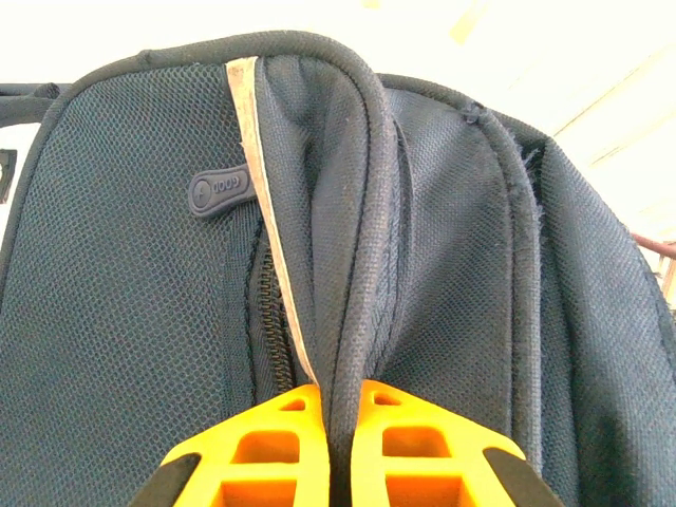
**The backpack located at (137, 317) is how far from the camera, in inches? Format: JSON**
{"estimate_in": 4.6}

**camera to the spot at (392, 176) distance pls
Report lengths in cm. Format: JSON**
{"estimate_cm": 8.3}

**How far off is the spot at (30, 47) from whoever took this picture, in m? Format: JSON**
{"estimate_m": 0.353}

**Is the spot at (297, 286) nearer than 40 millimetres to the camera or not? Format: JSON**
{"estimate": false}

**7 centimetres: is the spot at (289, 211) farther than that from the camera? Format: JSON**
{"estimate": true}

